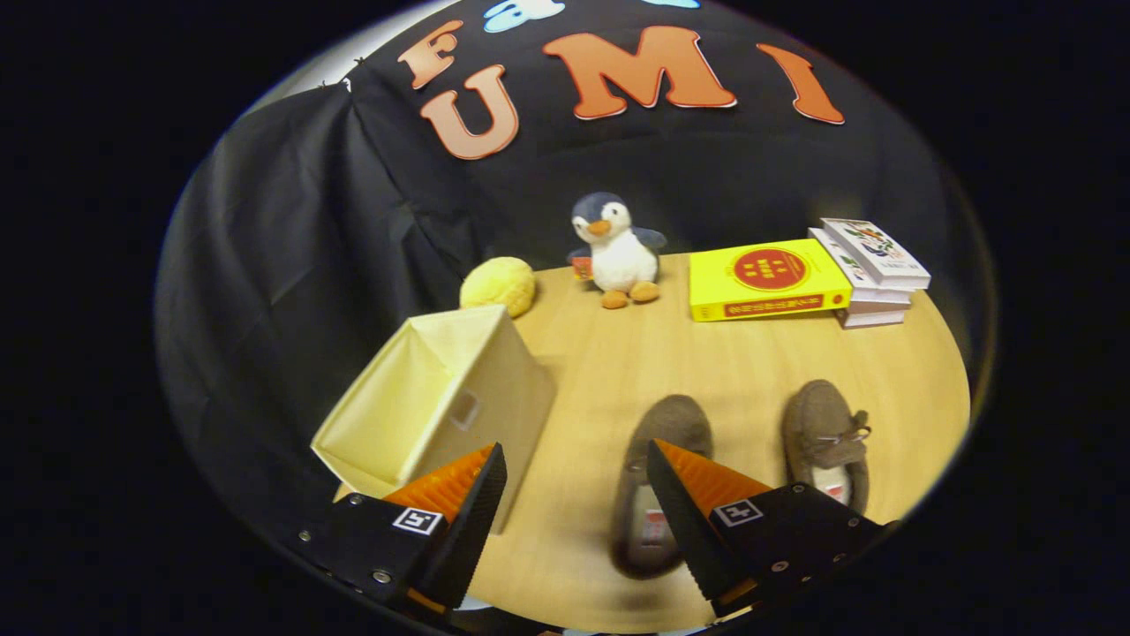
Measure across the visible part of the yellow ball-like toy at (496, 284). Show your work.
True size: about 15.1 cm
Endpoints: (465, 279), (536, 292)
Apparent size = sqrt((536 - 465)^2 + (292 - 279)^2) = 72 px
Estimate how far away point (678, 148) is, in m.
0.48
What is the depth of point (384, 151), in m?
0.68
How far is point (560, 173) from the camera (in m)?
0.63
